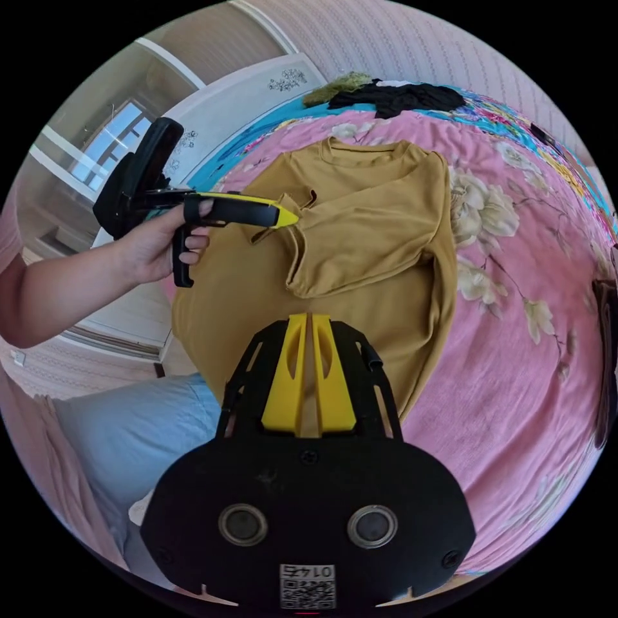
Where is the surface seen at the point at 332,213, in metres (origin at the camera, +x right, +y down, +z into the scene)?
(0.035, -0.152, 0.244)

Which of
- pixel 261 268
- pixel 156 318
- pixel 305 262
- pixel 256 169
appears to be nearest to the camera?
pixel 305 262

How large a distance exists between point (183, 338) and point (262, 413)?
0.397 metres

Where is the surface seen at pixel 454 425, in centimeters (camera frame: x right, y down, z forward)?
(14.2, 10.7, 12.1)

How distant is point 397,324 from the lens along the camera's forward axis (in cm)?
17.6

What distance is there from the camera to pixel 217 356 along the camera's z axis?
0.281 m

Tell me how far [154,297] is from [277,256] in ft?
5.171

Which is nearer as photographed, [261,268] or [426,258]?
[426,258]

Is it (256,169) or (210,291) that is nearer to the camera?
(210,291)

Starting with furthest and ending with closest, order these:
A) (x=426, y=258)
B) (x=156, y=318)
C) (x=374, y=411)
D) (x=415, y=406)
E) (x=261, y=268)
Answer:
(x=156, y=318), (x=261, y=268), (x=426, y=258), (x=415, y=406), (x=374, y=411)

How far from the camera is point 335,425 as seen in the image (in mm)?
58

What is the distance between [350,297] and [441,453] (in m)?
0.200

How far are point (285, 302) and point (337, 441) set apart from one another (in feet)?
0.697

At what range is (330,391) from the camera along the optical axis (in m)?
0.070

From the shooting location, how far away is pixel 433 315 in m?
0.156

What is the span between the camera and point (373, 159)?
0.282 m

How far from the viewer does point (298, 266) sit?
9.28 inches

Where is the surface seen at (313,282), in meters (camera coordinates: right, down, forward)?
(0.006, -0.042, 0.227)

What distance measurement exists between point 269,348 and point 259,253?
252 millimetres

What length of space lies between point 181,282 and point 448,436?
1.177ft

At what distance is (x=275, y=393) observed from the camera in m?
0.069

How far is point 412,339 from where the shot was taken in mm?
161

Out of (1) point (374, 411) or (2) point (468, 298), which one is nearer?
(1) point (374, 411)
